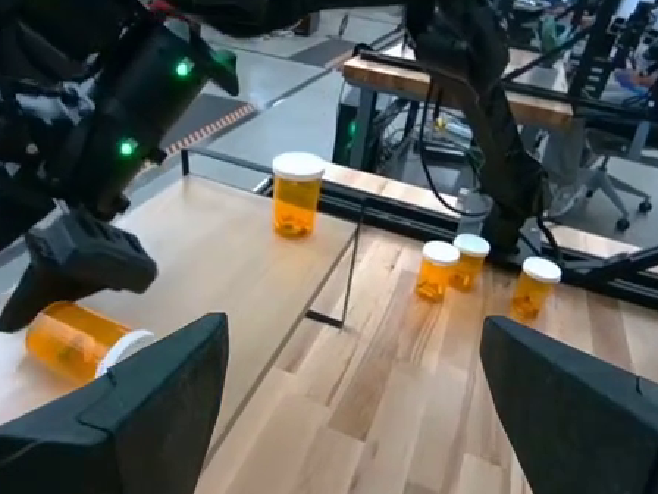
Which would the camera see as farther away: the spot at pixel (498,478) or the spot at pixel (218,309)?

The spot at pixel (498,478).

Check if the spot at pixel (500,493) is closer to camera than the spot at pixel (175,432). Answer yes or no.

No.

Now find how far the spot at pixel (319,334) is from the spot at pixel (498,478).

Approximately 0.226 m.

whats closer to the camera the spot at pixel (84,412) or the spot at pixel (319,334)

The spot at pixel (84,412).

